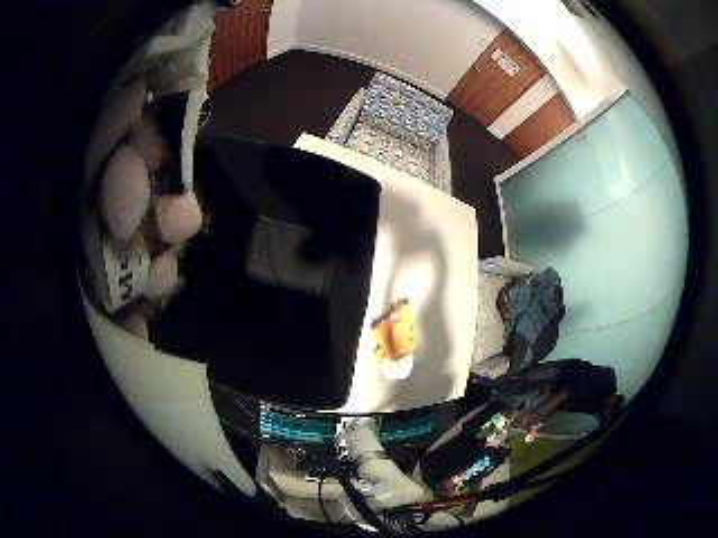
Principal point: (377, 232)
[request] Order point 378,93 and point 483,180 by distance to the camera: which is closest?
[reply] point 378,93
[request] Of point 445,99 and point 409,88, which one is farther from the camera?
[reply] point 445,99
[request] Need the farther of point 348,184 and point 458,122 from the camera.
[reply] point 458,122
